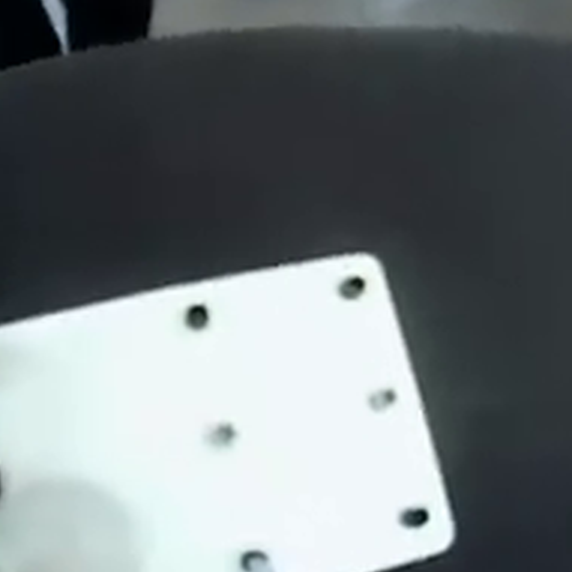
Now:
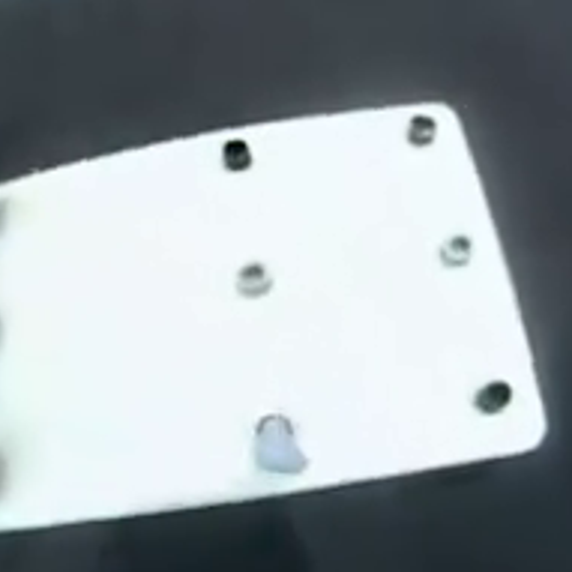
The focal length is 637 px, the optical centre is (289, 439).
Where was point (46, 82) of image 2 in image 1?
[3, 218]
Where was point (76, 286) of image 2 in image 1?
[69, 439]
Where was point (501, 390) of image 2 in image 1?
[420, 514]
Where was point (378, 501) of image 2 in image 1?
out of view
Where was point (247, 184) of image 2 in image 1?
[208, 343]
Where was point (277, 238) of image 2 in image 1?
[238, 394]
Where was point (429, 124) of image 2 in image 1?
[358, 283]
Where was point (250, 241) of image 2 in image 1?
[216, 397]
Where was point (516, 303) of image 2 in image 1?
[429, 436]
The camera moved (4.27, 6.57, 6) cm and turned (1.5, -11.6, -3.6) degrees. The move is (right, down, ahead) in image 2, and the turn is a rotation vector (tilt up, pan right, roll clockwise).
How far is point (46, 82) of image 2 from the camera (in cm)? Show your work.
Match in image 1: (3, 218)
Lens distortion: too large to triangulate
Estimated depth ≈ 27.6 cm
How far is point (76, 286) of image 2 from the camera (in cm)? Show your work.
Match in image 1: (69, 439)
Lens distortion: too large to triangulate
Estimated depth ≈ 24.3 cm
